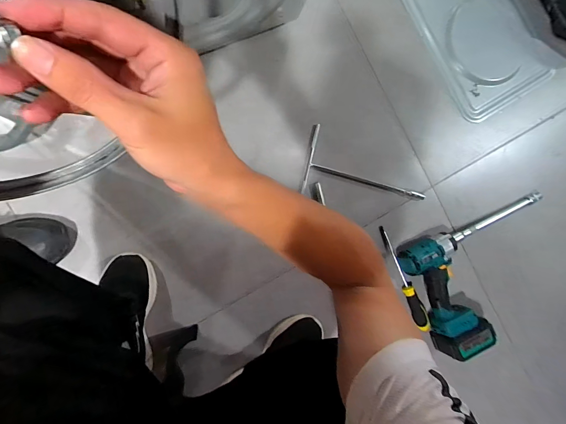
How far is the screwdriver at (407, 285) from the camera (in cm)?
70.6
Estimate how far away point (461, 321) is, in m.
0.657
